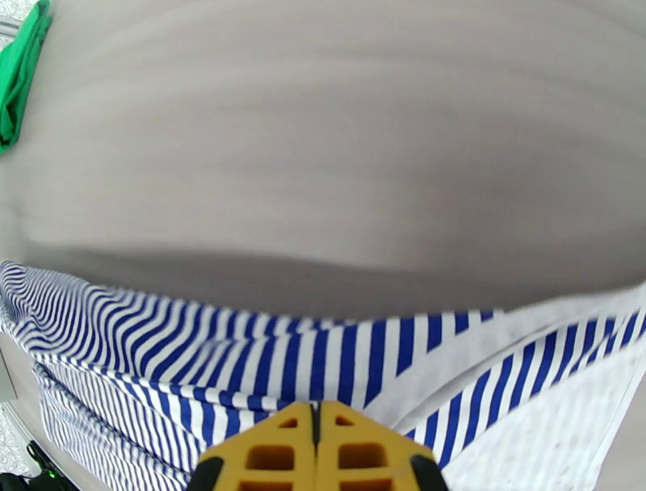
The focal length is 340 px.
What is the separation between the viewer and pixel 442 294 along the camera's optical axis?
0.13m

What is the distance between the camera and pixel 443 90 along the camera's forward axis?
119 millimetres

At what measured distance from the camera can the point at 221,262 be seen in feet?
0.51

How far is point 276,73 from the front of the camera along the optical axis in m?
0.14

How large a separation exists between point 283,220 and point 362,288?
0.04 meters

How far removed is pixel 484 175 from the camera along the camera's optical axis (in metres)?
0.12

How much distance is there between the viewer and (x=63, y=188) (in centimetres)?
19.9

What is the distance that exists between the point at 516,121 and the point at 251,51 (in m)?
0.12

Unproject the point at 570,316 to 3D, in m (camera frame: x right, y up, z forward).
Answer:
(0.099, -0.027, 0.104)

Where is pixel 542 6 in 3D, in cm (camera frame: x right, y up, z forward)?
(10.4, 11.5, 9.7)

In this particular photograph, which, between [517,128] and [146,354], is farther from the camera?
[146,354]

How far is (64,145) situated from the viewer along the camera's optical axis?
0.650ft

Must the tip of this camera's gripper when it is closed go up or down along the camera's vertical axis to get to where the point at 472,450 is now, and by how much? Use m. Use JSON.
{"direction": "down", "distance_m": 0.039}

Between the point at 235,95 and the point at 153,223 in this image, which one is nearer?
the point at 235,95

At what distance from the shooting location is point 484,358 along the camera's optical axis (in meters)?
0.11

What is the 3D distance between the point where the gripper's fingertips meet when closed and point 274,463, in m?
0.03

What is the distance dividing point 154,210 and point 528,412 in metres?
0.21

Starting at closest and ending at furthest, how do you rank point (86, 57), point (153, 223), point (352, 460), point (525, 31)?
1. point (352, 460)
2. point (525, 31)
3. point (153, 223)
4. point (86, 57)

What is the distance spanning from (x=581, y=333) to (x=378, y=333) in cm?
8.8

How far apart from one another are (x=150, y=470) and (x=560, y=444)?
26.5 centimetres

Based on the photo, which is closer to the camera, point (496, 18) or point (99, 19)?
point (496, 18)

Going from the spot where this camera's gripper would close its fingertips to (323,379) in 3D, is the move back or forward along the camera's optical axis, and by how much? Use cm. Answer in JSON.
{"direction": "forward", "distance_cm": 4.0}

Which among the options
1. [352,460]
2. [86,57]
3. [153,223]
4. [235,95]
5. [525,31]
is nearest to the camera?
[352,460]

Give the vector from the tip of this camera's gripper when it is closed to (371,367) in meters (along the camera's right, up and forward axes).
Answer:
(0.017, 0.003, 0.037)

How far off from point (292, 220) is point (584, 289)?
129 mm

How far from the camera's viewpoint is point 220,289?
0.513ft

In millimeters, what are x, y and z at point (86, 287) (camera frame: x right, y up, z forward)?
(-154, -25, 181)
